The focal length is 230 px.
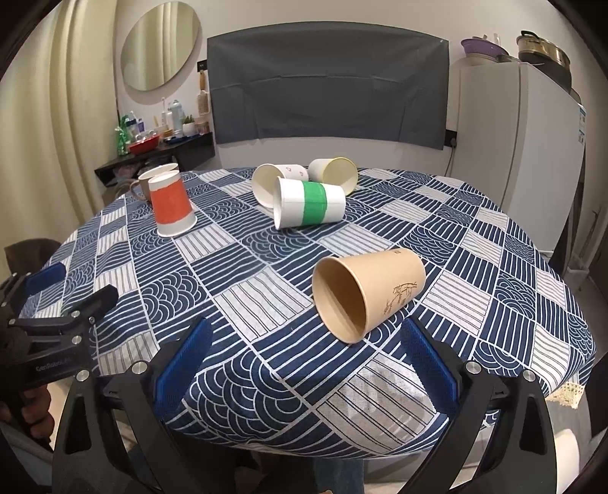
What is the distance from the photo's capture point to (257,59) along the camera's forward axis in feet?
2.602

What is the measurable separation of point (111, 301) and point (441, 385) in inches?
8.14

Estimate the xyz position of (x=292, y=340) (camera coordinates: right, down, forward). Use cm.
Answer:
(-0.9, 7.3, 18.6)

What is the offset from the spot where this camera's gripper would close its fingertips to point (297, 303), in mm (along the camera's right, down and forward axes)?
(-6, 11, 90)

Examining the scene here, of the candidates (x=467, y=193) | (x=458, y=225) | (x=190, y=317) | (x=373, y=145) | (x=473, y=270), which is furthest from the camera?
(x=373, y=145)

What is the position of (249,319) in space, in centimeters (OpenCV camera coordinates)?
(-4.9, 6.0, 20.5)

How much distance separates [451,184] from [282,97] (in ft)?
2.703

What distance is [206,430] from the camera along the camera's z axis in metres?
0.119

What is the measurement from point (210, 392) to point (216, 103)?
47.97 inches

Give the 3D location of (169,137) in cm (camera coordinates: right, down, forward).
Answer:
(-68.0, -59.1, 94.5)

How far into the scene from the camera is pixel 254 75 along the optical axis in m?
0.841

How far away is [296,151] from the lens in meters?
1.051

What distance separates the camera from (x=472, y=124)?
716mm

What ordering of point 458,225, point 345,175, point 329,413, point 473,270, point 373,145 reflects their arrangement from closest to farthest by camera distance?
point 329,413
point 473,270
point 458,225
point 345,175
point 373,145

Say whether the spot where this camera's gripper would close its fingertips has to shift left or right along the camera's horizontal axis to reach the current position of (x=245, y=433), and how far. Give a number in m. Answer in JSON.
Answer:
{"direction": "left", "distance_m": 0.041}

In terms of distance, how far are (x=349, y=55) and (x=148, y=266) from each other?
1099 mm

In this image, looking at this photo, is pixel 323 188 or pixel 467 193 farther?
pixel 467 193

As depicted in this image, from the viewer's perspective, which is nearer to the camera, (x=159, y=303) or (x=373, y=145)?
(x=159, y=303)

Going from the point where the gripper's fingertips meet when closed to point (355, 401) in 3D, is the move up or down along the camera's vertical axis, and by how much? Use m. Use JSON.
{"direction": "down", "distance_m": 0.067}

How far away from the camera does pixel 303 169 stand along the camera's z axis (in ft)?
1.363

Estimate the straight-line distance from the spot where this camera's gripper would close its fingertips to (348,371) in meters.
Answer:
0.069

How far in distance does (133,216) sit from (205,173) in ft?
0.822

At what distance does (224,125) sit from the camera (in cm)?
100.6

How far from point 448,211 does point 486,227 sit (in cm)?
8.4

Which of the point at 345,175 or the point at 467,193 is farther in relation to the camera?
the point at 467,193

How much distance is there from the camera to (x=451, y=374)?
6.2cm

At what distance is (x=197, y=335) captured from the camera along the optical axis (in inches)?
3.70
